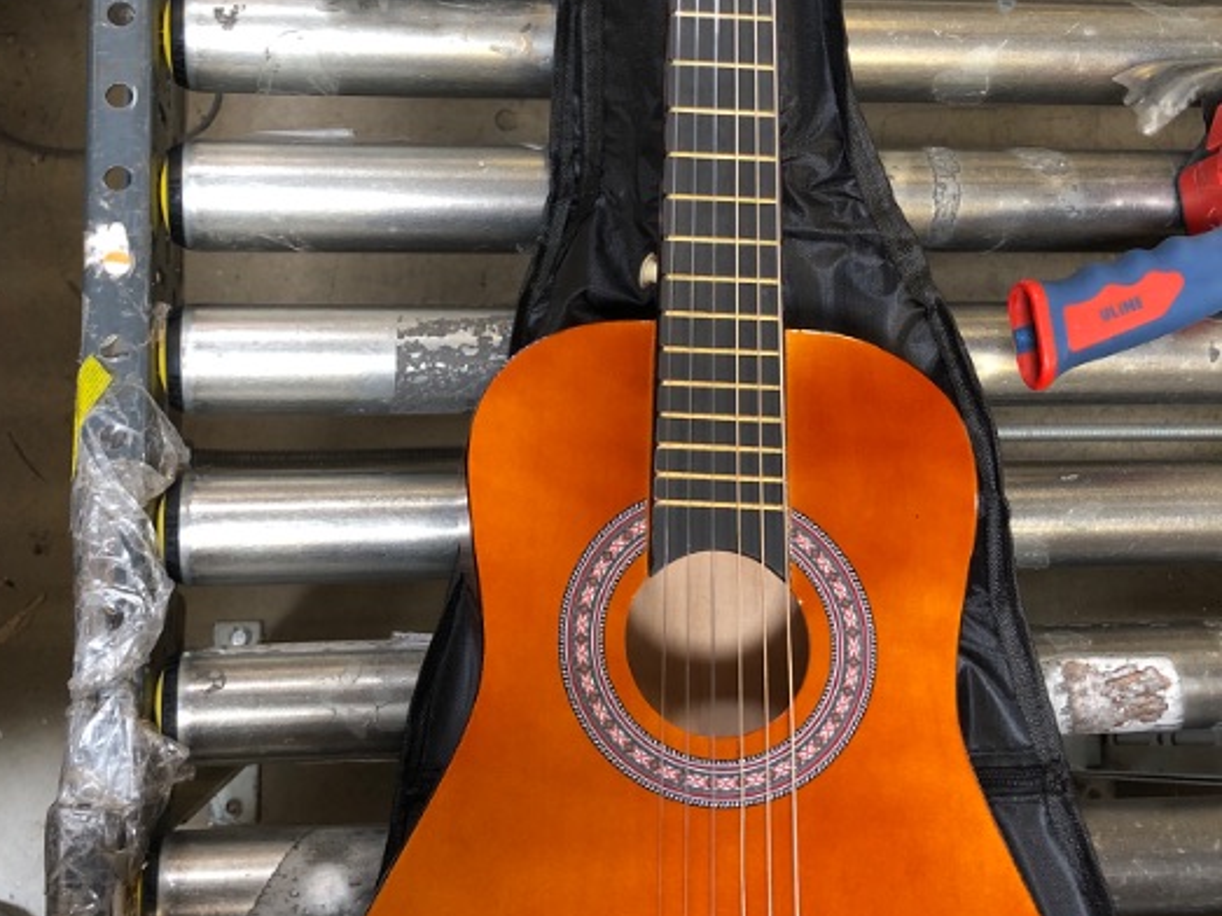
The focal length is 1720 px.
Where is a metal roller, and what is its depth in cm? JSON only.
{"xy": [517, 204], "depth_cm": 87.2}
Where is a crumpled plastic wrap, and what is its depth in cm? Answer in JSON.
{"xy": [106, 709], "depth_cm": 79.3}
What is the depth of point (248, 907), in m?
0.821
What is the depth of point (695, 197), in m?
0.745
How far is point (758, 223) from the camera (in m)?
0.744
